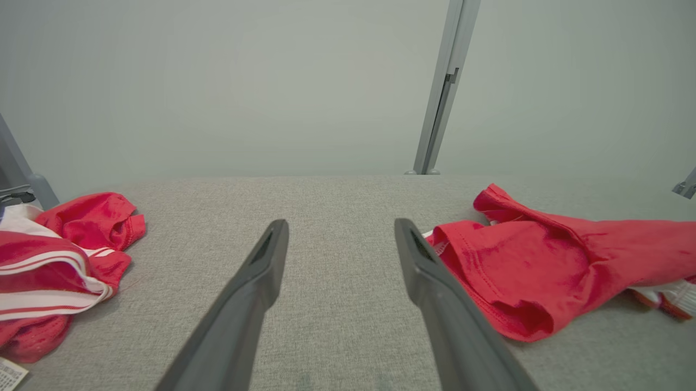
Prompt: how much behind the point at [402, 348] is the garment @ [544, 265]
(in mm) Digits only.
Response: 45

Prompt: how much behind the point at [99, 33] is the point at [598, 54]
(in mm) Digits only.
Response: 148

Prompt: how much behind the point at [247, 31] is the point at [400, 77]
(in mm) Digits only.
Response: 90

Prompt: What depth does the camera see the point at [552, 36] at, in mm? Digits only.
Response: 597

